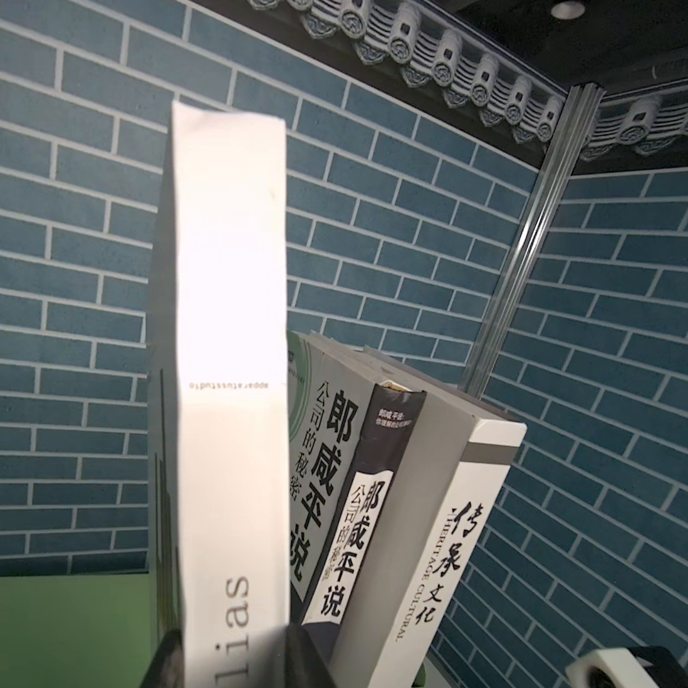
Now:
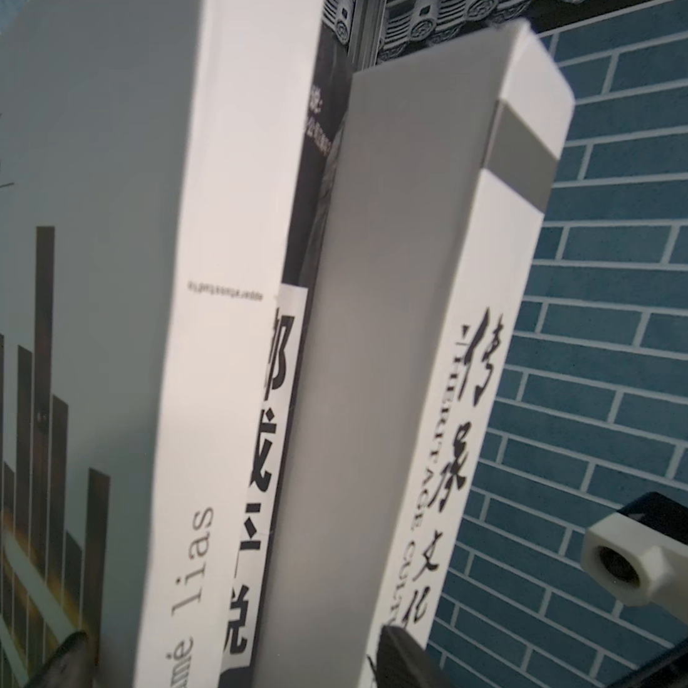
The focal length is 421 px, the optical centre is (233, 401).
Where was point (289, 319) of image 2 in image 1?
[382, 482]
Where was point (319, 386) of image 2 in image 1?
[396, 509]
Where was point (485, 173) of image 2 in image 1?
[462, 462]
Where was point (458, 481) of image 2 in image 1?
[454, 566]
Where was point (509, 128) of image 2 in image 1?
[476, 448]
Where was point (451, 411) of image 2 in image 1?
[446, 538]
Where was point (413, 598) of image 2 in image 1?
[423, 610]
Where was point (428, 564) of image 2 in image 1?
[434, 597]
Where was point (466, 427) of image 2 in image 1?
[458, 545]
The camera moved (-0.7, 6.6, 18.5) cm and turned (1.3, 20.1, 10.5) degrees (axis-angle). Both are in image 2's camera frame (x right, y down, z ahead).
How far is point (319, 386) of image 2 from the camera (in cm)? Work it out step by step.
Match in image 1: (396, 509)
Lens distortion: small, but non-square pixels can throw off triangulation
Estimated depth ≈ 12.0 cm
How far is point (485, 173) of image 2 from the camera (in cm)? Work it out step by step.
Match in image 1: (462, 462)
Lens distortion: small, but non-square pixels can throw off triangulation
Estimated depth ≈ 8.8 cm
